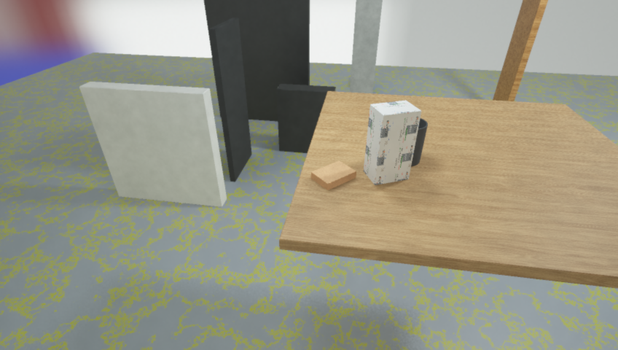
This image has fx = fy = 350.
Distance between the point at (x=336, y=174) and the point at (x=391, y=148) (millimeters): 151 mm
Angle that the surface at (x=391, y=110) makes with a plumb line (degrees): 89 deg
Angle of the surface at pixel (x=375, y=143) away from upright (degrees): 0 deg
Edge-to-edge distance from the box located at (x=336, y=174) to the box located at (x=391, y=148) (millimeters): 32 mm
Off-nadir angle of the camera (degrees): 57 deg
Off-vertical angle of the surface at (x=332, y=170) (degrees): 90 deg
